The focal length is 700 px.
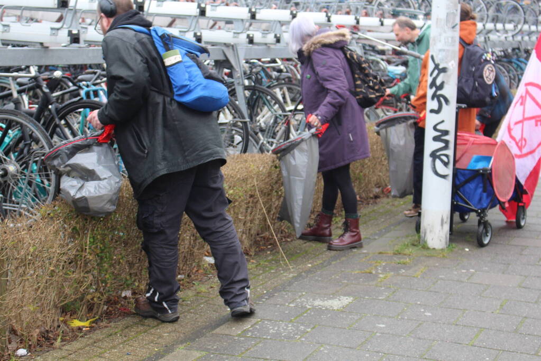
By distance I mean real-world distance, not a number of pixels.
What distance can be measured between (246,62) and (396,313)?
6144mm

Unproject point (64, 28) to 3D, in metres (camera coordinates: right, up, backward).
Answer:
(-1.66, 1.23, -5.67)

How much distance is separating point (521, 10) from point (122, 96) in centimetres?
1605

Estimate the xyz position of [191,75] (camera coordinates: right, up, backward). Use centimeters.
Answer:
(-42, 56, -373)

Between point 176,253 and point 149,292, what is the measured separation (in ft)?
0.94

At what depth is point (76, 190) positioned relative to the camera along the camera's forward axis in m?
3.64

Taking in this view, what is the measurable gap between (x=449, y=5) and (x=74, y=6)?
9.73 feet

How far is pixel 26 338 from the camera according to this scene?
141 inches

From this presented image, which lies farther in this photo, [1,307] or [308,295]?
[308,295]

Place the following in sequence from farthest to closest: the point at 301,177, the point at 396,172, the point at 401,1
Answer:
the point at 401,1
the point at 396,172
the point at 301,177

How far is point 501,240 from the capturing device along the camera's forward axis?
5660mm

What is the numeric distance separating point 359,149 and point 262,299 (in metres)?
1.64

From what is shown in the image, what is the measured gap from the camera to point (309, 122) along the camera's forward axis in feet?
17.2

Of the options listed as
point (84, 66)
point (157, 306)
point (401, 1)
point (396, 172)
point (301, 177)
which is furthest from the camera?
point (401, 1)

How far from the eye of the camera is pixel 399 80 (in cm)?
1043

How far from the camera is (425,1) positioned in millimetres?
15242

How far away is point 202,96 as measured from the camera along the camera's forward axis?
3.71 metres

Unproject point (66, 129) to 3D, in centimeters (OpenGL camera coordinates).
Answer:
(-152, 38, -527)

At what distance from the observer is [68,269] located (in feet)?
12.4

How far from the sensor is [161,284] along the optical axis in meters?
3.94

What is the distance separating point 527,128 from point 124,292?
356 cm

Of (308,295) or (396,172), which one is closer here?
(308,295)

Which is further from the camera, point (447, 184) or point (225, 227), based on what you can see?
point (447, 184)
